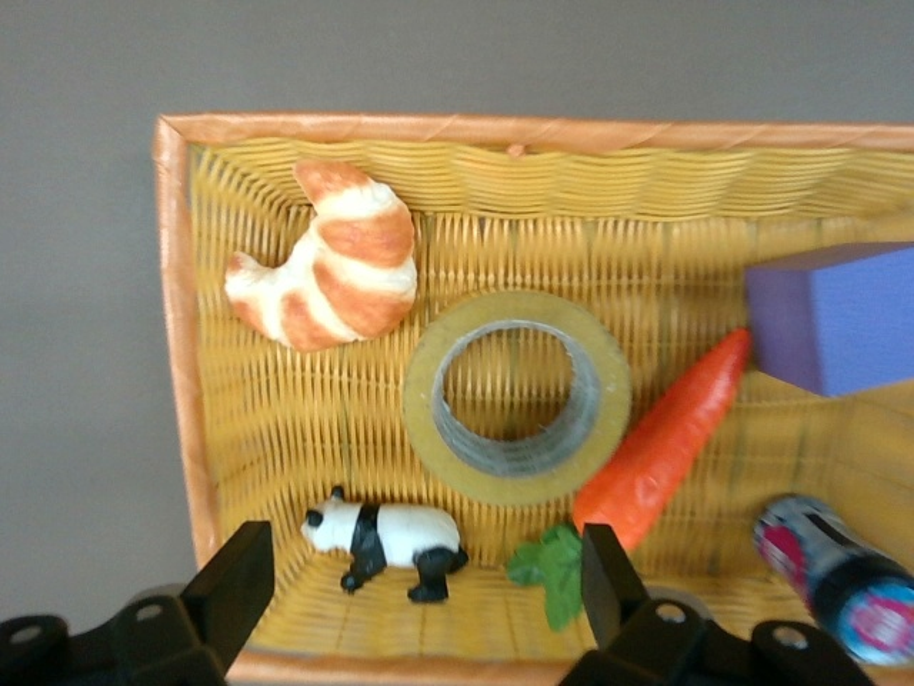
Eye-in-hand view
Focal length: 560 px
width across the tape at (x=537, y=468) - 0.113 meters
